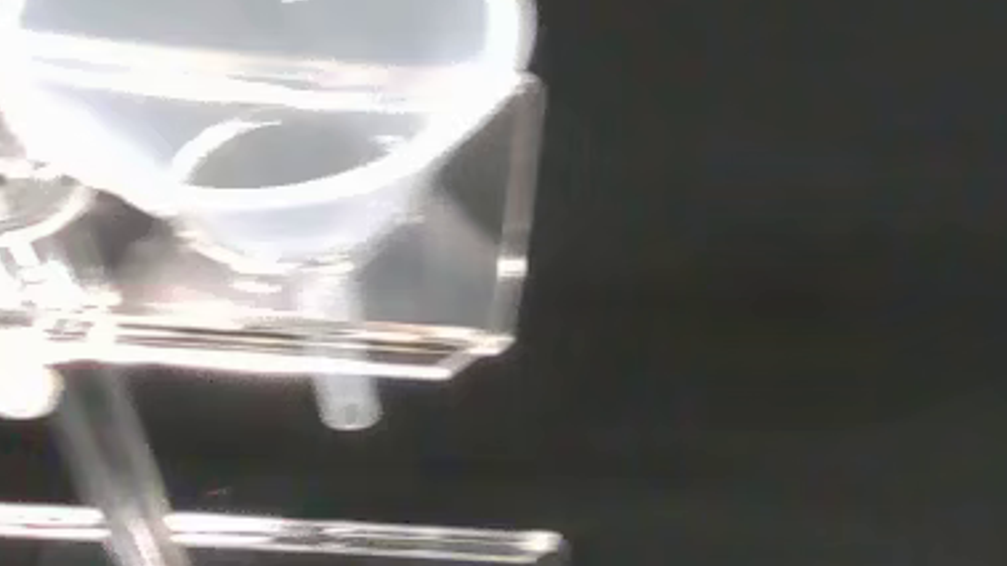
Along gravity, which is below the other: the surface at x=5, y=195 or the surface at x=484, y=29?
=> surface at x=5, y=195
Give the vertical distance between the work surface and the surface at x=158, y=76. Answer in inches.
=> 7.9
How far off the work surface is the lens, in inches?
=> 15.7
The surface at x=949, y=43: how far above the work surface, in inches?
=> 0.0
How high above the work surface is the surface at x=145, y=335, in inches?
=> 7.0
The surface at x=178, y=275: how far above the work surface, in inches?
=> 7.1
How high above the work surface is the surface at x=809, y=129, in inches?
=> 0.0
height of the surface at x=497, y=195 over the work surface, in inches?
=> 7.3
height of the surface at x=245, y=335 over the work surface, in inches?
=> 7.0
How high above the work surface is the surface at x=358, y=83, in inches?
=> 7.8
